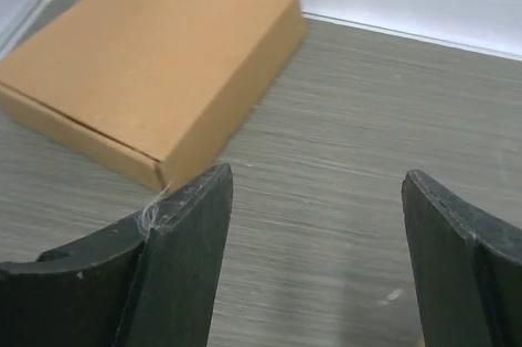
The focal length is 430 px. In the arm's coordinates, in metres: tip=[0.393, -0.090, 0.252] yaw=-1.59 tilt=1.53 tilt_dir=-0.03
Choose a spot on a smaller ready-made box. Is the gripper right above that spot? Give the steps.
Smaller ready-made box: at (153, 57)
Going straight down, the gripper lands at: (265, 327)
Offset right in the picture ≈ -0.125 m
Offset up in the picture ≈ 0.215 m
Picture right, in the arm's axes = (cos(yaw), sin(yaw)) = (cos(-1.59), sin(-1.59)) = (-0.019, -1.000)
Picture up, in the arm's axes = (-sin(yaw), cos(yaw)) = (1.000, -0.019)
Move = offset right × picture right + offset up × picture up = -0.125 × (-0.019, -1.000) + 0.215 × (1.000, -0.019) = (0.217, 0.121) m
Goal = tip + move = (0.393, -0.090) + (0.217, 0.121) = (0.610, 0.031) m
Distance to move = √(0.217² + 0.121²) = 0.248 m
Lined up (within 0.02 m)? 0.248 ≥ 0.02, so no
